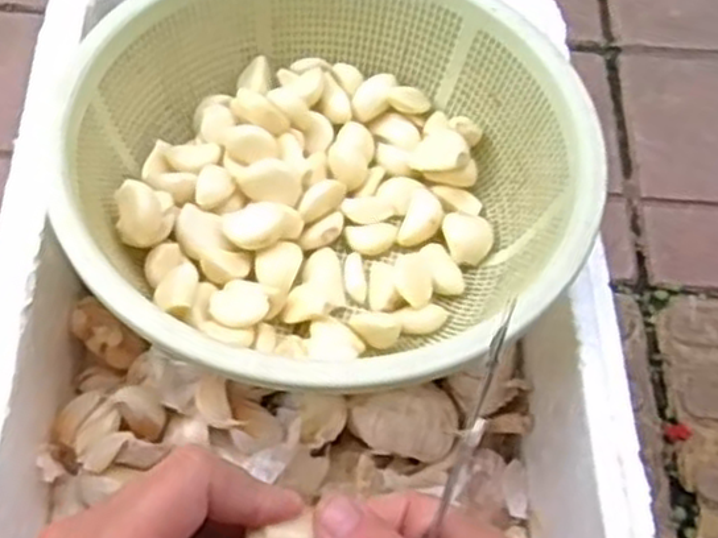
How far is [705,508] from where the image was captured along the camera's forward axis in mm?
819

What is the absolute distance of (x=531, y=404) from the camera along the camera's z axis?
1.575 ft

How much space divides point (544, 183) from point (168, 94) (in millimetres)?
210

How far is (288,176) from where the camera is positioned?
47.9cm

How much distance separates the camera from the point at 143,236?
43.7 centimetres

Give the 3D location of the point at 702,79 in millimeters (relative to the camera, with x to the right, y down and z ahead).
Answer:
(381, -212, 1033)

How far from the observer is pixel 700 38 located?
1.068 m

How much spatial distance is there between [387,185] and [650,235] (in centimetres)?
51.0

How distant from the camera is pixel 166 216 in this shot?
449 millimetres

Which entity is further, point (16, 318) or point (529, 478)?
point (529, 478)

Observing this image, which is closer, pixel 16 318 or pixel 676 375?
pixel 16 318

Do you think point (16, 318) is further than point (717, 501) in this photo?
No

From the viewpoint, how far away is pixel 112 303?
0.366 meters

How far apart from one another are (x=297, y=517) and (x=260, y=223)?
199mm

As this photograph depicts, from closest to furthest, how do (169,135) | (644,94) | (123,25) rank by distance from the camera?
(123,25) < (169,135) < (644,94)

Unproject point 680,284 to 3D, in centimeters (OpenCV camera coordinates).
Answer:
(31.2, 1.4, 91.5)

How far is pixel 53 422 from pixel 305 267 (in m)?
0.149

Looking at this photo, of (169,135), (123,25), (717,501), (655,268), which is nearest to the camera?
(123,25)

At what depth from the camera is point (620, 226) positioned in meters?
0.938

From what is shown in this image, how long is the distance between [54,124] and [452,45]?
220mm

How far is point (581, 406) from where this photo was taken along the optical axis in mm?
407

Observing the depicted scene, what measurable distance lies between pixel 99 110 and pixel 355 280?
15.8 centimetres

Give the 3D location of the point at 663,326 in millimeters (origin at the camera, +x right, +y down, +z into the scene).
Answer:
(289, 54, 895)
